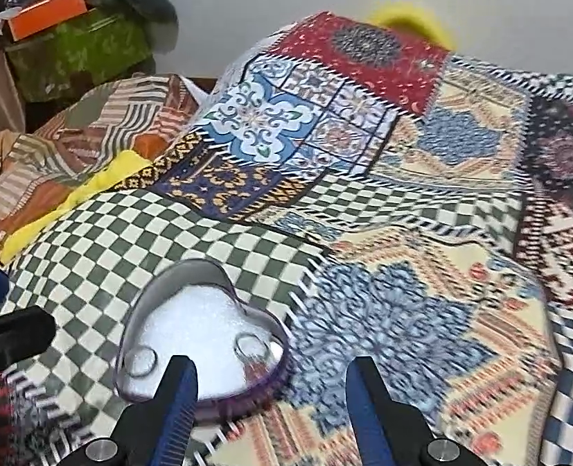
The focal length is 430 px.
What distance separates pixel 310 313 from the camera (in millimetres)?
273

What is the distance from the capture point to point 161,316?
261 mm

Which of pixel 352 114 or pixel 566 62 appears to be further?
pixel 566 62

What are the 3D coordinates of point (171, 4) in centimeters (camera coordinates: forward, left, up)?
(150.9, 44.8, 92.8)

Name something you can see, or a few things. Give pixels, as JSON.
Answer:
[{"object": "plain ring", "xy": [142, 360]}, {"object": "tin", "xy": [204, 406]}, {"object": "stone ring", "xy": [253, 347]}]

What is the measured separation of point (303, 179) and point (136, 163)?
27.7 cm

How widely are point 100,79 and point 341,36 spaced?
1.152m

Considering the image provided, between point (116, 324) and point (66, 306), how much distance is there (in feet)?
0.133

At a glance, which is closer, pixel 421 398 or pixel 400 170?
pixel 421 398

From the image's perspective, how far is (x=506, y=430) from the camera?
0.186 m

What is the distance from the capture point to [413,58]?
2.023 ft

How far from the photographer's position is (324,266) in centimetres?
29.3

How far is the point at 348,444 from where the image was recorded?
0.619ft

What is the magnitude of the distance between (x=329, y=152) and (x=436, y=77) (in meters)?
0.253

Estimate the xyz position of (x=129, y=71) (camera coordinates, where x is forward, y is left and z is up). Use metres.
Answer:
(1.612, 0.643, 0.680)

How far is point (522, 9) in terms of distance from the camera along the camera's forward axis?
1012 millimetres

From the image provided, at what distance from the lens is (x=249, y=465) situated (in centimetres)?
19.2

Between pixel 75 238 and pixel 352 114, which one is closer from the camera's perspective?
pixel 75 238
